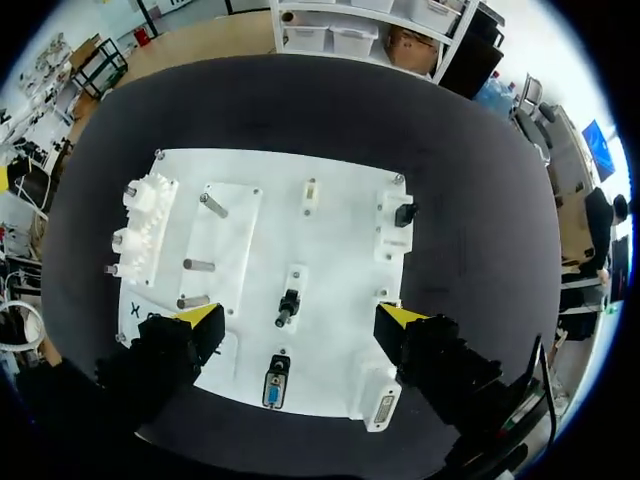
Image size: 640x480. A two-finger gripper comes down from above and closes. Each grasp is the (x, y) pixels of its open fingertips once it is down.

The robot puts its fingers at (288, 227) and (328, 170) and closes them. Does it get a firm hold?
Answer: Yes

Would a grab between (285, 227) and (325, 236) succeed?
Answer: No

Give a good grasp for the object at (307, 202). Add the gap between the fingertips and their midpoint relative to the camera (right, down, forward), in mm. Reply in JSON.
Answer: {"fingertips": [[291, 194], [330, 201]], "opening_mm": 36, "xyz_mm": [3, -32, 190]}

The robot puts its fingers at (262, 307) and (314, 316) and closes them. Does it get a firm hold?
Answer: Yes

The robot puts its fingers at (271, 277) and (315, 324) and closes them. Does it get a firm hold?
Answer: Yes

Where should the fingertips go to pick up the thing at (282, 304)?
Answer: [[267, 299], [311, 308]]

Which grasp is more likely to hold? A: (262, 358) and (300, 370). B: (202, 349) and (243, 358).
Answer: A

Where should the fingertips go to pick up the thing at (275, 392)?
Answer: [[255, 370], [302, 379]]

